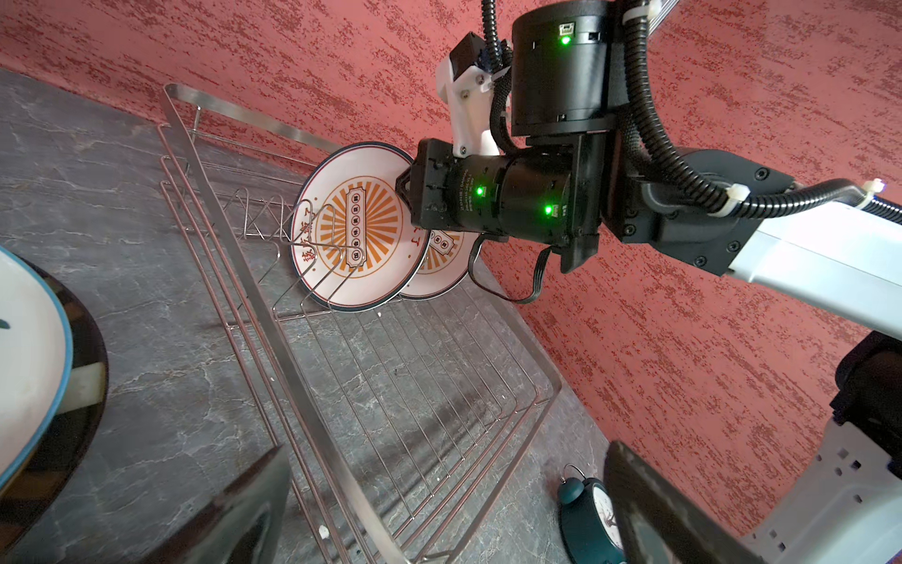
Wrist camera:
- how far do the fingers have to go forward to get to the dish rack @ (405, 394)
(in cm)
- 21.7 cm
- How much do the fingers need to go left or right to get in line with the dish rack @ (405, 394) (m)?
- left by 0.046 m
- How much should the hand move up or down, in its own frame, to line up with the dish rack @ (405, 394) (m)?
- down by 0.192 m
